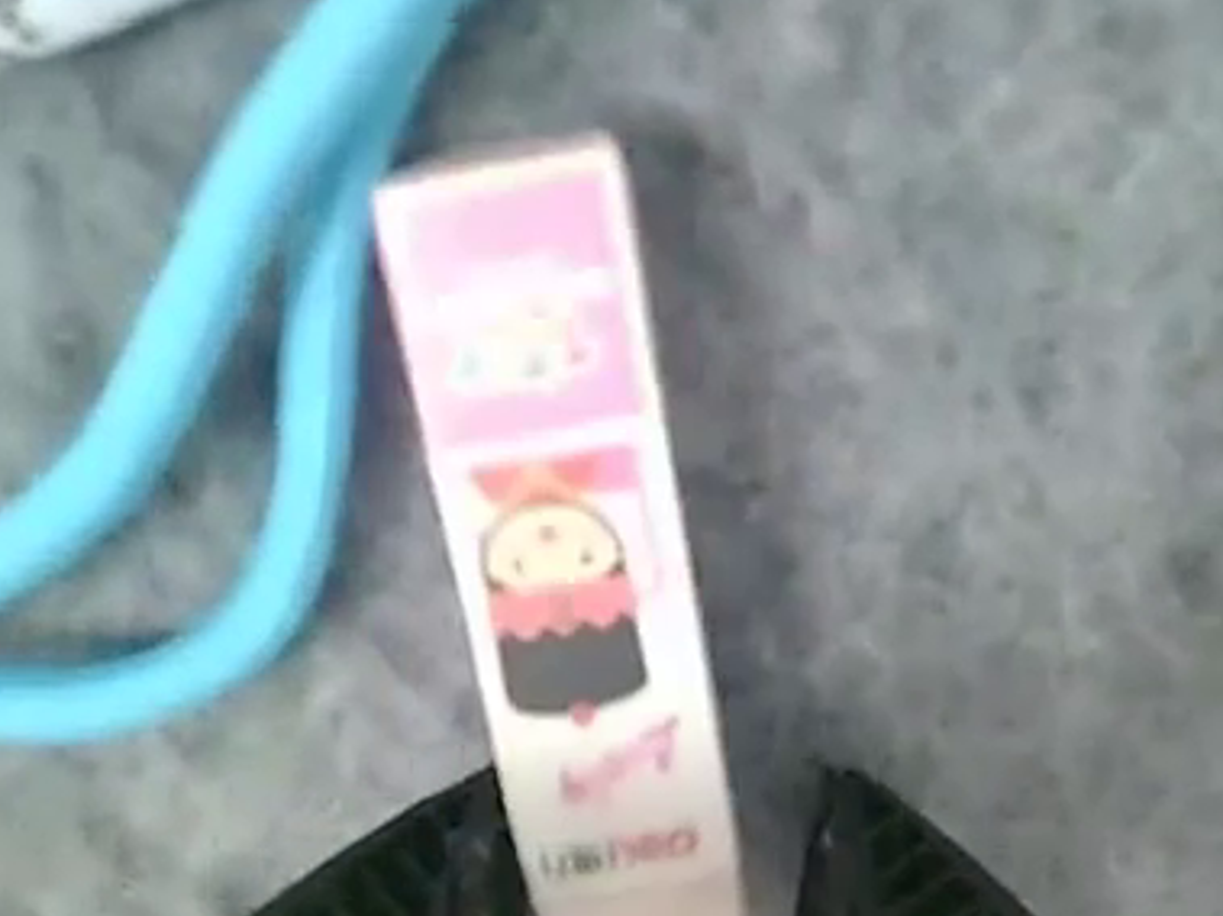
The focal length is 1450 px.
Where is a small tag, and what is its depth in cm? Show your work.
Position in the image: (508, 249)
Endpoints: (459, 586), (685, 547)
Apparent size = √((685 − 459)² + (586 − 547)²) = 229 px
True size ≈ 1.6 cm
Distance from the camera = focal length × true size ÷ apparent size = 1450 × 1.6 ÷ 229 = 10.1 cm
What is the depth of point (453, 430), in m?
0.097
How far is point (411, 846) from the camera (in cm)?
11.0
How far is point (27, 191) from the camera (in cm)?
10.3
